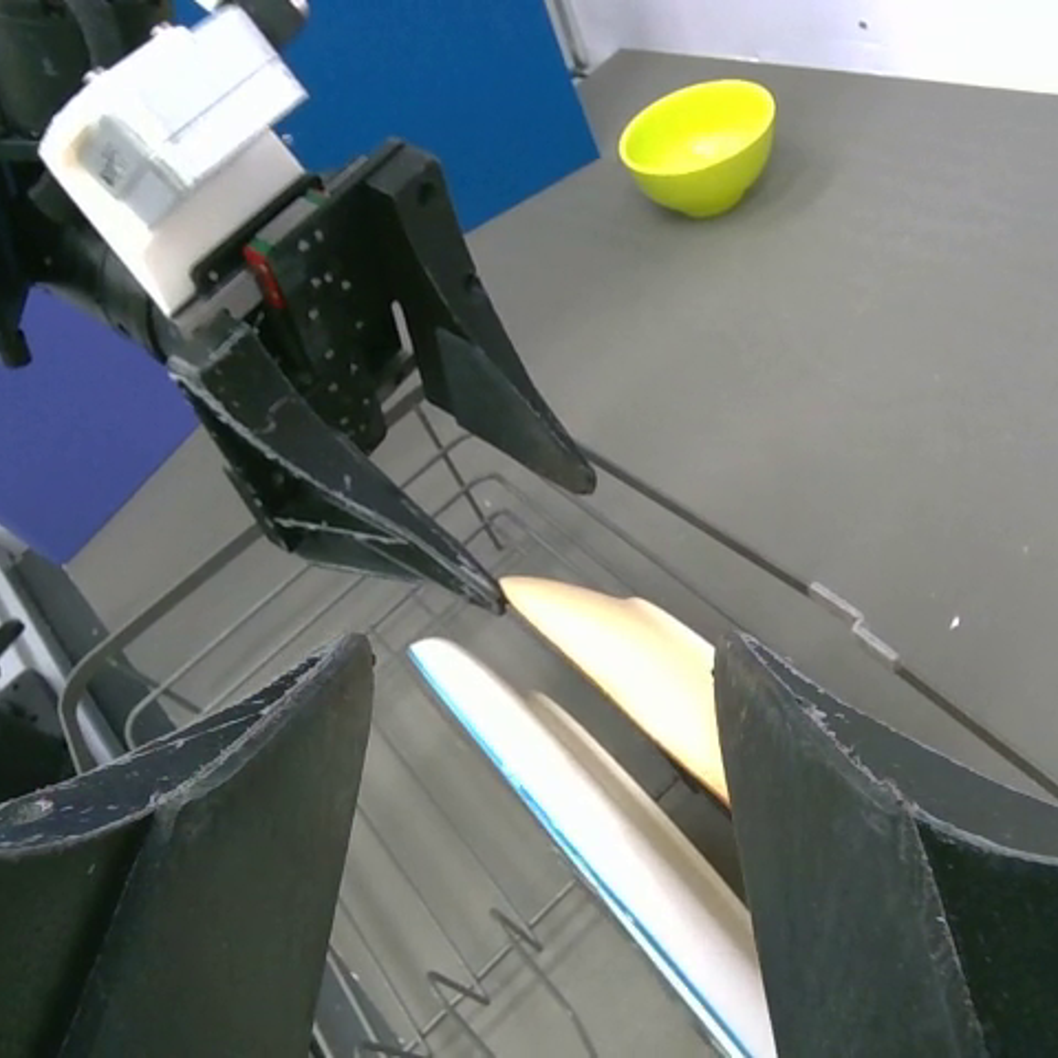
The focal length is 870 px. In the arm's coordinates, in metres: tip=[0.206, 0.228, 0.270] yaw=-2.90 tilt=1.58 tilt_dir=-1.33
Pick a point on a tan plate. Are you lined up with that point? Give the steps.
Tan plate: at (644, 660)
Spot straight below the gripper: (628, 787)
Gap right in the picture: about 0.003 m
Gap up in the picture: about 0.038 m
Picture right, in the arm's axes = (cos(yaw), sin(yaw)) = (cos(-2.90), sin(-2.90)) = (-0.971, -0.239)
Picture up, in the arm's axes = (-sin(yaw), cos(yaw)) = (0.239, -0.971)
Move = gap right * picture right + gap up * picture up = 0.003 * (-0.971, -0.239) + 0.038 * (0.239, -0.971) = (0.006, -0.038) m
New position = tip + move = (0.206, 0.228) + (0.006, -0.038) = (0.212, 0.190) m
Distance to move = sqrt(0.006^2 + (-0.038)^2) = 0.038 m
Lined up (within 0.02 m)? 0.038 >= 0.02, so no
